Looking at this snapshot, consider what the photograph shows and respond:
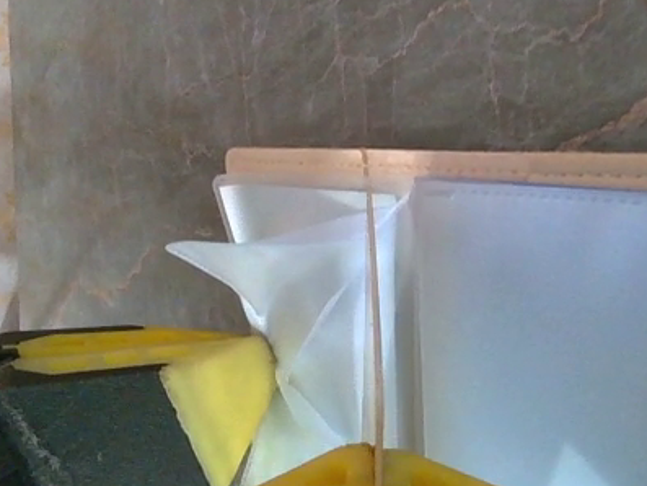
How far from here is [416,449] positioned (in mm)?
138

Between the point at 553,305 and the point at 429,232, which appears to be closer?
the point at 553,305

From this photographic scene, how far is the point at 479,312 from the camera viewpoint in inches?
4.62

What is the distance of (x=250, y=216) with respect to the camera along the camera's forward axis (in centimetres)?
16.7

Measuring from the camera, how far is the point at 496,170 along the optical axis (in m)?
0.116

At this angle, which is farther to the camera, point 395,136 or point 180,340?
point 180,340

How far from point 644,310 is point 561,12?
0.051 metres

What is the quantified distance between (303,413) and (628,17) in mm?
121

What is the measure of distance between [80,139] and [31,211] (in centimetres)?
12.0

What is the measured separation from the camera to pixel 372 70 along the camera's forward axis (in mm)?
142

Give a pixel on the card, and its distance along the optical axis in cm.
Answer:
(312,292), 15.6 cm

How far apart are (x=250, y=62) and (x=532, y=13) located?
0.320 ft

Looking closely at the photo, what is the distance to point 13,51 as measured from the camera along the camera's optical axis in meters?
0.423

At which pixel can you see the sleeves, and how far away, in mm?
[576,395], 102 mm

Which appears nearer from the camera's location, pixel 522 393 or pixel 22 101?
pixel 522 393

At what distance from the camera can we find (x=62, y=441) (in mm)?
136

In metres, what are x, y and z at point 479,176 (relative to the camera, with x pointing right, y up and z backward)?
(0.030, 0.013, -0.119)

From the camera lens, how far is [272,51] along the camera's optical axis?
0.175 m

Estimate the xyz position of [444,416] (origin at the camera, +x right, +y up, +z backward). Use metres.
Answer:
(0.025, -0.036, -0.129)
